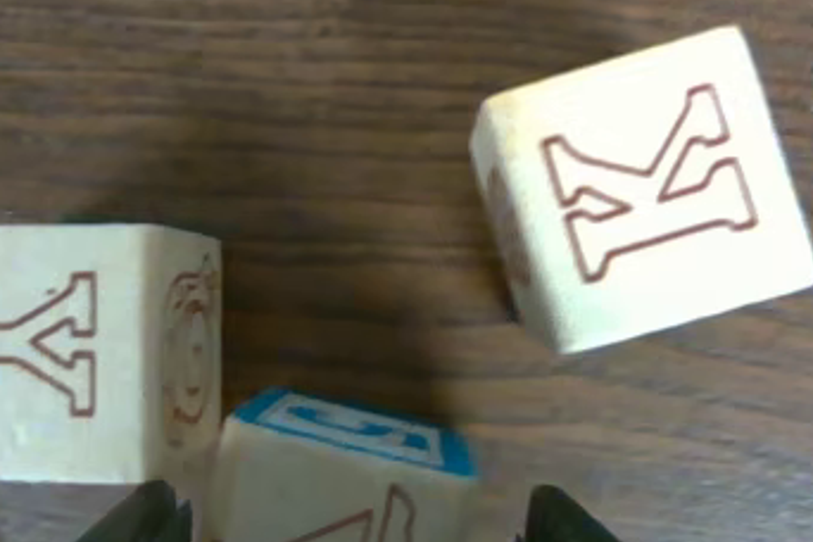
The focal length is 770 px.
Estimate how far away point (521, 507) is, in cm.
11.6
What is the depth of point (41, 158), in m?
0.126
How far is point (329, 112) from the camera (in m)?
0.122
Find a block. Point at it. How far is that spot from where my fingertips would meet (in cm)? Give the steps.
Where the fingertips would meet: pixel (345, 523), depth ≈ 9.5 cm
Block: pixel (72, 310), depth ≈ 9.2 cm
Forward = object depth - fingertip depth = 9.2 - 9.5 = -0.3 cm
Right of the fingertips ≈ -3.3 cm
Down from the fingertips ≈ -2.6 cm
Total distance = √(forward² + right² + down²) = √((-0.3)² + (-3.3)² + (-2.6)²) = 4.2 cm
